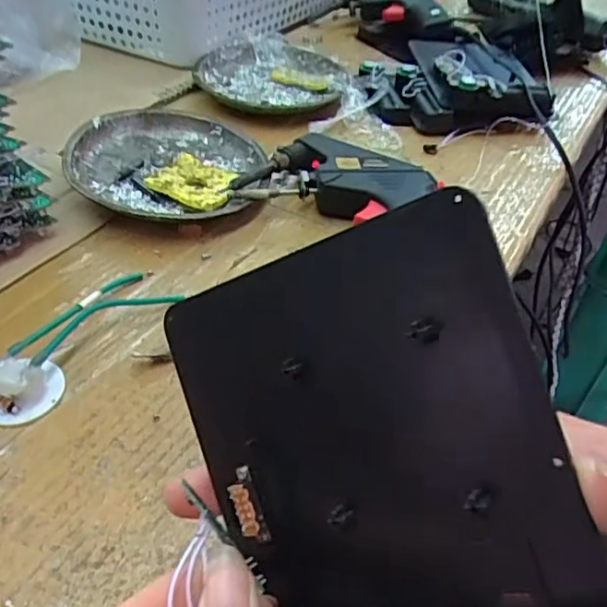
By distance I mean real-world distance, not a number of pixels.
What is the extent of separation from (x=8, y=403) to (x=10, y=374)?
0.048ft

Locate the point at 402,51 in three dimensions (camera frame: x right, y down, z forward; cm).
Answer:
(10.9, -27.7, 66.8)

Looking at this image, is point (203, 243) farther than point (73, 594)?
Yes

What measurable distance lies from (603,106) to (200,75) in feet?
1.378

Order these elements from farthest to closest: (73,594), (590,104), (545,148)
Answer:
(590,104), (545,148), (73,594)

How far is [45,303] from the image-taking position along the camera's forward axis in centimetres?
36.4

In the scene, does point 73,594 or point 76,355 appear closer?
point 73,594

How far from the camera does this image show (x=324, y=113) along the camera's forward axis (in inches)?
21.40

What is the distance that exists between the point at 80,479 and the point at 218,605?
141mm

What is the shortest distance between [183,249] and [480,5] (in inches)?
23.34

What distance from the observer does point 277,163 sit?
1.508 ft

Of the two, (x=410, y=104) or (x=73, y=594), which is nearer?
(x=73, y=594)

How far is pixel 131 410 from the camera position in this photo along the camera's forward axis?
12.20 inches

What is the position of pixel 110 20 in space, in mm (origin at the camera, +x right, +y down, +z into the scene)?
(-188, -275, 591)

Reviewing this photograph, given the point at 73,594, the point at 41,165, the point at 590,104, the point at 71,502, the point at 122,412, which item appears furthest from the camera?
the point at 590,104

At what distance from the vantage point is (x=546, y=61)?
25.50 inches

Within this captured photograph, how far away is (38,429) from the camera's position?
0.297 meters

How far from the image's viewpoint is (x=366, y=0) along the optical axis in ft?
2.409

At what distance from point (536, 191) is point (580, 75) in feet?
0.856

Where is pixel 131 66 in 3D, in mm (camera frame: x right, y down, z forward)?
(-167, -229, 590)

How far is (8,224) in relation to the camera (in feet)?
1.236

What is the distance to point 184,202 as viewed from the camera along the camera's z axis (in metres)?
0.434

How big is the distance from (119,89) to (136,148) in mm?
108
